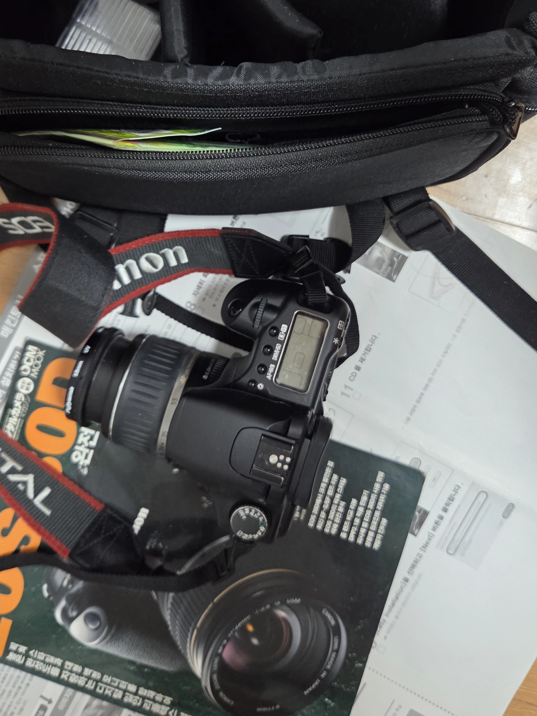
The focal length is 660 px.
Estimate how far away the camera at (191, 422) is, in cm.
38.7
